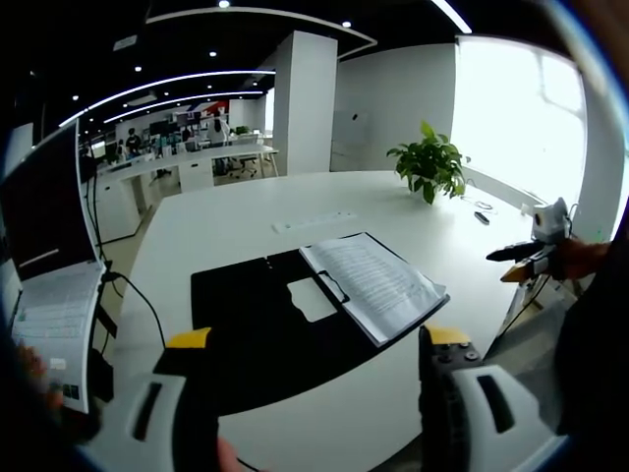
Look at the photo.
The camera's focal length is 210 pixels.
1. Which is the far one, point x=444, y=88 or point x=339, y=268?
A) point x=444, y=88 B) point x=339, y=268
A) point x=444, y=88
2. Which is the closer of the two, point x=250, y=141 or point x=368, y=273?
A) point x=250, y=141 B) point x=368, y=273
B) point x=368, y=273
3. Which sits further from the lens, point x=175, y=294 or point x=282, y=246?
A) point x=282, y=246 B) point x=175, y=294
A) point x=282, y=246
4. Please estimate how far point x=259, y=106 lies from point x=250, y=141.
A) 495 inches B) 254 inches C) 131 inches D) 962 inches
C) 131 inches
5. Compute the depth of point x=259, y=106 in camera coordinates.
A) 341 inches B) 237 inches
B) 237 inches
